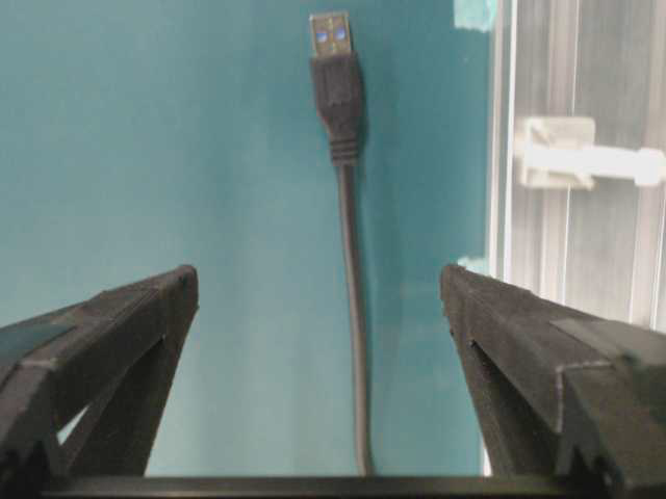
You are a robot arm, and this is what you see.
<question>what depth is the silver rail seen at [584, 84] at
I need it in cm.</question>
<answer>20.2 cm.</answer>
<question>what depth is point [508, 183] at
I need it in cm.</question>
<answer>20.9 cm.</answer>
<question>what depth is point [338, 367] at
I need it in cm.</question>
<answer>24.8 cm.</answer>
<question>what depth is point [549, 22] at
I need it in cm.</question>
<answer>19.8 cm.</answer>
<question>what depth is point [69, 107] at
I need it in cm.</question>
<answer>22.6 cm.</answer>
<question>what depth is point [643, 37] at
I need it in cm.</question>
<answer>20.0 cm.</answer>
